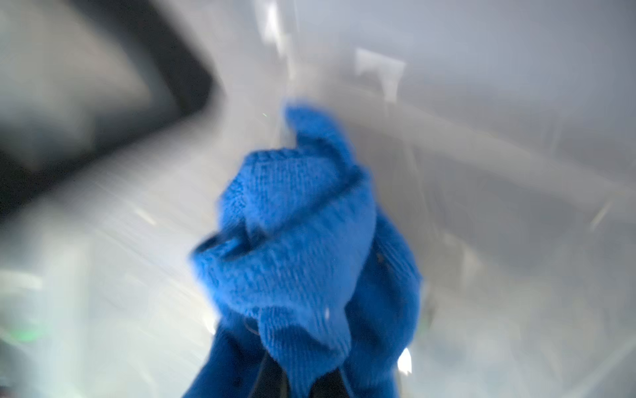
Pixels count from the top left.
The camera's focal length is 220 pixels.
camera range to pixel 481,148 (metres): 0.08
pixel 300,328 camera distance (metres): 0.07
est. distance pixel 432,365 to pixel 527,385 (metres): 0.04
